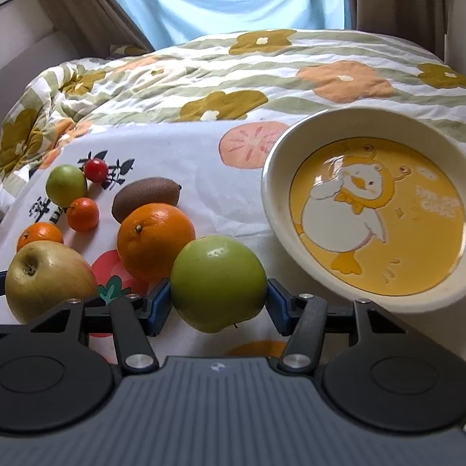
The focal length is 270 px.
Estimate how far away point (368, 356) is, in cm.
5.3
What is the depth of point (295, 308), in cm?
10.0
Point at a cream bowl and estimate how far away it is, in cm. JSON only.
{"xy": [327, 127], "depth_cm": 22.9}
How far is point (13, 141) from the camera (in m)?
0.821
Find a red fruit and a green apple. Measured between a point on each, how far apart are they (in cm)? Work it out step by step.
Red fruit: pixel (94, 167), depth ≈ 29.5 cm
Green apple: pixel (218, 279), depth ≈ 11.6 cm
Gap in the image plane ≈ 17.3 cm
Depth gap = 29.5 - 11.6 = 17.9 cm
Distance = sqrt(gap in the image plane^2 + depth gap^2) = sqrt(17.3^2 + 17.9^2) = 24.9 cm
